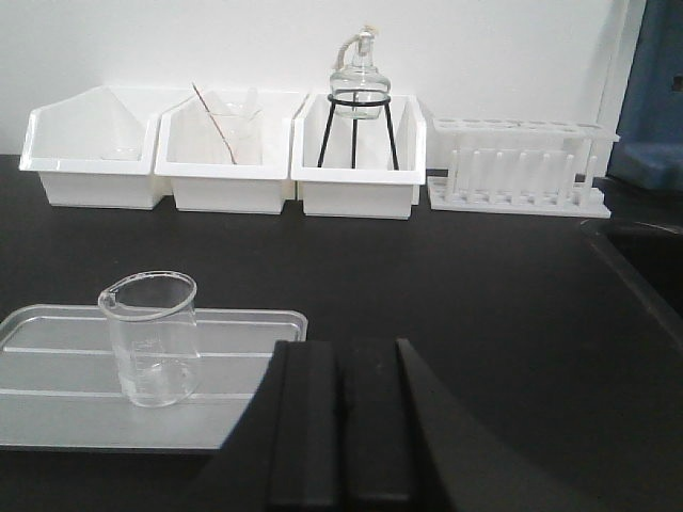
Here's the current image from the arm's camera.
Question: Find a silver tray and give the pixel.
Answer: (64, 411)

Question: Say the depth of the point at (441, 165). Give it in millimeters.
Answer: 836

